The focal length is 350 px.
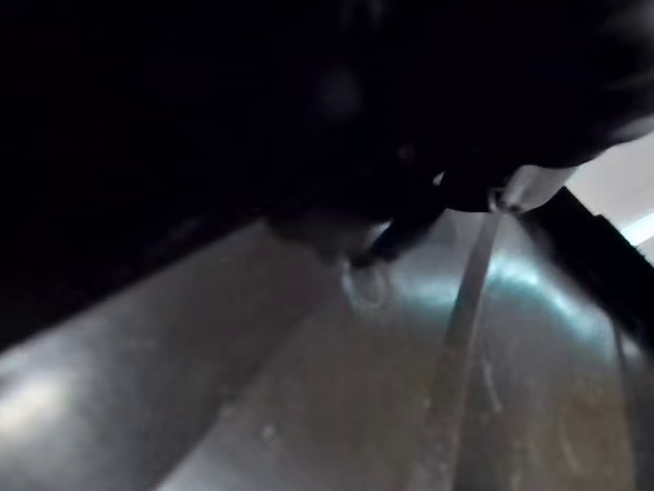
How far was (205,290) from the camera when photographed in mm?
60

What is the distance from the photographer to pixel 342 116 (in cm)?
7.5

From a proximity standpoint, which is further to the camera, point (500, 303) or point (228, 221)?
point (500, 303)

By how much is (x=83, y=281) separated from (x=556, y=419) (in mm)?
134

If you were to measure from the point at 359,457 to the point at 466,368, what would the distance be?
0.047m

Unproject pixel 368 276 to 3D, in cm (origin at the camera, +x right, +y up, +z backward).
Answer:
(1.0, -0.8, -8.6)

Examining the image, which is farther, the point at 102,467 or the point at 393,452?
the point at 393,452

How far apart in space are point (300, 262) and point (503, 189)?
58mm

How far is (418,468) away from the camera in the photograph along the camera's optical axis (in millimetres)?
73

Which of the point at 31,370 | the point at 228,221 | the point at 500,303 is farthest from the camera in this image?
the point at 500,303

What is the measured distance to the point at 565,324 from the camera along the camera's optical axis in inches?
6.04

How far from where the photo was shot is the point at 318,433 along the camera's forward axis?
0.206 feet

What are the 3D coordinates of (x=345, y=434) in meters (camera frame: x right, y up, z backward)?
(0.004, -0.038, -0.067)

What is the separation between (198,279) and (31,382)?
0.084ft

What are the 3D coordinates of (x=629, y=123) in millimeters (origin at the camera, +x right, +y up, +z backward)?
(56, 22, -66)

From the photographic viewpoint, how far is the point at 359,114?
0.075m

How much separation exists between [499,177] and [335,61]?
49mm

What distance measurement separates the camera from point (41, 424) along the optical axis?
0.138 feet

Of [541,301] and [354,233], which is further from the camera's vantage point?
[541,301]

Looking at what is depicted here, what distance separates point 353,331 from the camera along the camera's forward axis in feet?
0.247

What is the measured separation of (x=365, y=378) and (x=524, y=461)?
55 millimetres

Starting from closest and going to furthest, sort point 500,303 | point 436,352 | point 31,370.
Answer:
1. point 31,370
2. point 436,352
3. point 500,303

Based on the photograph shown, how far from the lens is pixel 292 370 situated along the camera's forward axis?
61mm
